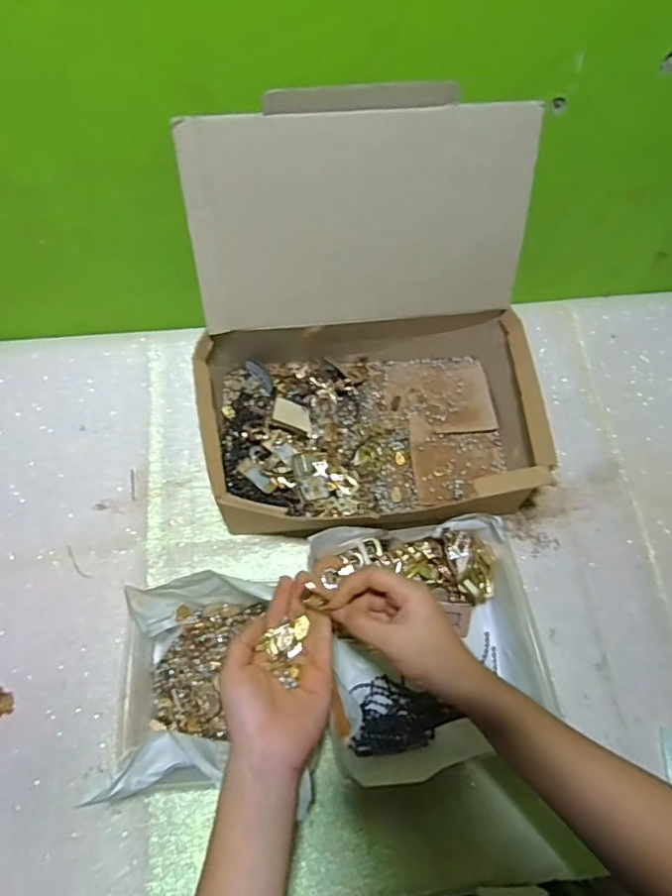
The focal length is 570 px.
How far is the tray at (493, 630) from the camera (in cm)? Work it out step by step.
Edge pixels: (382, 530), (416, 784)
Actual span ≈ 24.0 cm
Span in the image = √((416 - 382)² + (784 - 530)²) = 256 px
Distance from the camera = focal length × actual span / span in the image = 570 × 24.0 / 256 = 53.4 cm
